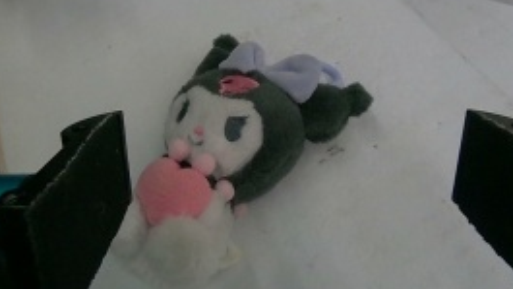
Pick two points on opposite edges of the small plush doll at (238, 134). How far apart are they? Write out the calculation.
Real span ≈ 11.7 cm
Edge pixels: (130, 262), (306, 55)
Span in pixels = sqrt((306 - 130)^2 + (262 - 55)^2) = 272 px
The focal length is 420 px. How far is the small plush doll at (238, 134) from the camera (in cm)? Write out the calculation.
Depth = focal length * real span / span in pixels = 420 * 11.7 / 272 = 18.1 cm
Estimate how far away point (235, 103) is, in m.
0.18
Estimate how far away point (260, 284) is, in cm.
18.7
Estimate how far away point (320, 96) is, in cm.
20.0
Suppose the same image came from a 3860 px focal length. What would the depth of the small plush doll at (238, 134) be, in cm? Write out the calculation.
Depth = focal length * real span / span in pixels = 3860 * 11.7 / 272 = 166.0 cm
